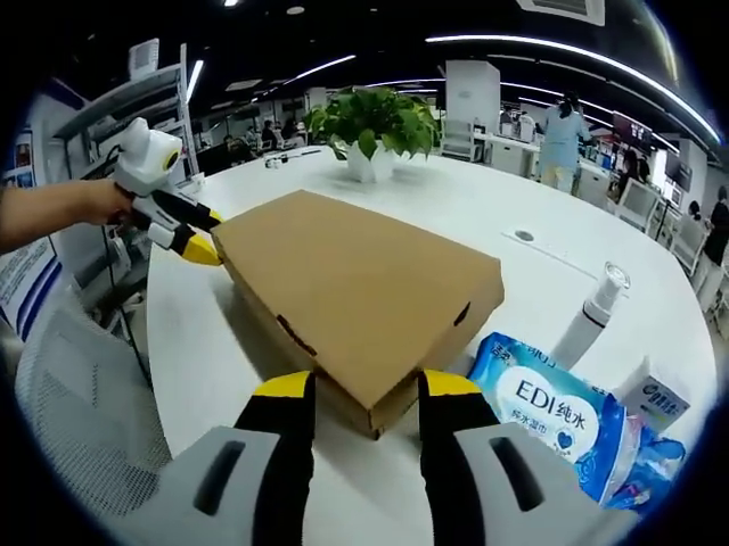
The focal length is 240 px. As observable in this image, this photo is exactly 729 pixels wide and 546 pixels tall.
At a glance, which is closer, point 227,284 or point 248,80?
point 227,284

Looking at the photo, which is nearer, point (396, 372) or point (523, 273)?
point (396, 372)

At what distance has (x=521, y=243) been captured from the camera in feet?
1.195

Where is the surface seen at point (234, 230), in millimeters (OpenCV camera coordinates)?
(-147, -43, 238)

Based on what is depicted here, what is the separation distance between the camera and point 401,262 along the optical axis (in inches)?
6.75

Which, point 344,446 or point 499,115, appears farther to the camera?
point 499,115

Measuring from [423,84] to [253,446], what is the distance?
6811 millimetres

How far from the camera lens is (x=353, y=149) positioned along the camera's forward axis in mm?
603

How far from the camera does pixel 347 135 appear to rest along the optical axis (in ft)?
1.825

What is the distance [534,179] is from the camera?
7.366 ft

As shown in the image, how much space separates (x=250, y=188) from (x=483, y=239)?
767mm

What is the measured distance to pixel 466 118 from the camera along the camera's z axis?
4323 millimetres

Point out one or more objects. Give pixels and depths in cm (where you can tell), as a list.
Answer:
- white bottle (592, 312)
- box (353, 286): 15.4 cm
- grey mesh chair (67, 387)
- small carton (653, 398)
- potted green plant (377, 124): 53.2 cm
- blue wipes pack (558, 415)

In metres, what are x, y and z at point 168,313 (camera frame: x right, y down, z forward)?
(-0.297, 0.067, 0.266)

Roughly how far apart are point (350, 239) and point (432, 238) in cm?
6.9

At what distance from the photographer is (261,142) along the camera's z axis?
490.4 centimetres

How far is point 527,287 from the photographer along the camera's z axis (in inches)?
10.85

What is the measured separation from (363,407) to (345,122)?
0.613 m
